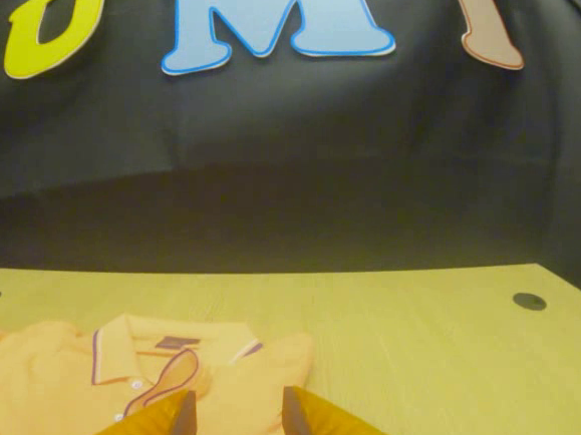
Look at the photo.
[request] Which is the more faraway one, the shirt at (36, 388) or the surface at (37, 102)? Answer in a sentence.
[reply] The surface at (37, 102) is more distant.
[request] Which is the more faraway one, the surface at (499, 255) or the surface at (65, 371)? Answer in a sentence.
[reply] The surface at (499, 255) is more distant.
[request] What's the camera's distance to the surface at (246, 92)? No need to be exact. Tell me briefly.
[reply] Around 0.42 m.
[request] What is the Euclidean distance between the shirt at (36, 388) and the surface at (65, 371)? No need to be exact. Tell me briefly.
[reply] About 0.03 m apart.
